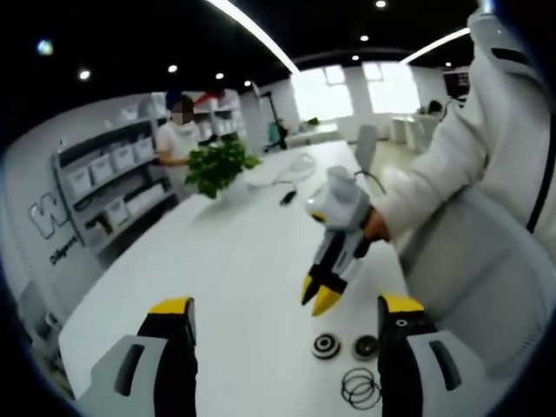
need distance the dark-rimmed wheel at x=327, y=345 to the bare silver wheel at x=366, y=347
5.7 centimetres
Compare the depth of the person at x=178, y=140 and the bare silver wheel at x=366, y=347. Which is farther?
the person
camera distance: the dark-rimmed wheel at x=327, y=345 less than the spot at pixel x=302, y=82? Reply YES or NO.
YES
